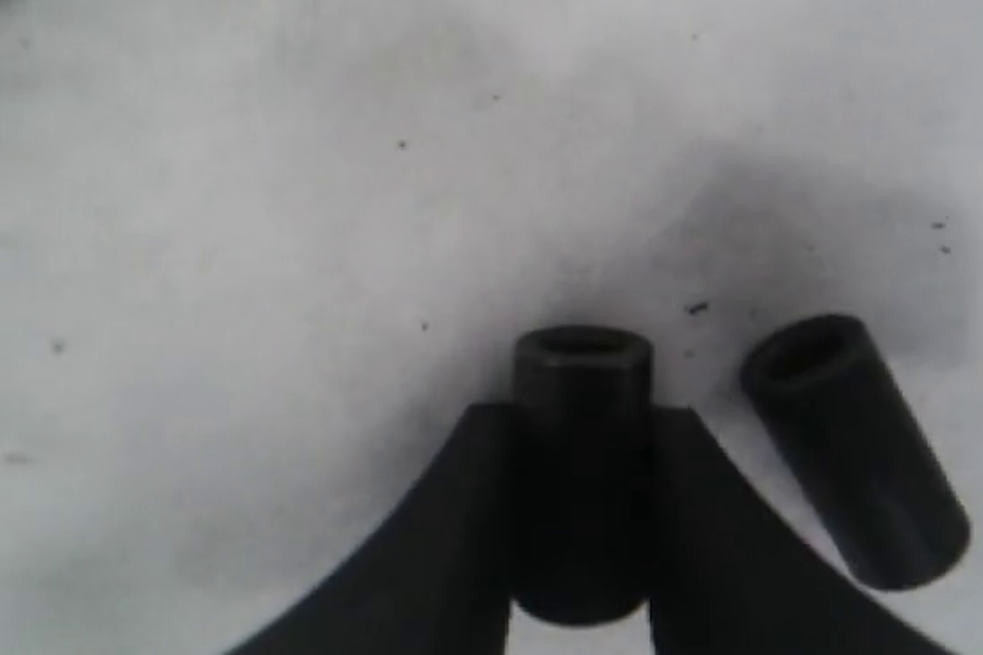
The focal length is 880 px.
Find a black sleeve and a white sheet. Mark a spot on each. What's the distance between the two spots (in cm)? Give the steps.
Black sleeve: at (582, 380), depth: about 10.0 cm
White sheet: at (271, 115), depth: about 10.4 cm
Difference in the image plane: about 4.7 cm
Depth difference = 10.4 - 10.0 = 0.4 cm
Total distance = sqrt(difference in the image plane^2 + depth difference^2) = sqrt(4.7^2 + 0.4^2) = 4.7 cm
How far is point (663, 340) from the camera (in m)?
0.118
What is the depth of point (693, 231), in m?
0.116
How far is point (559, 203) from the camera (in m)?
0.112
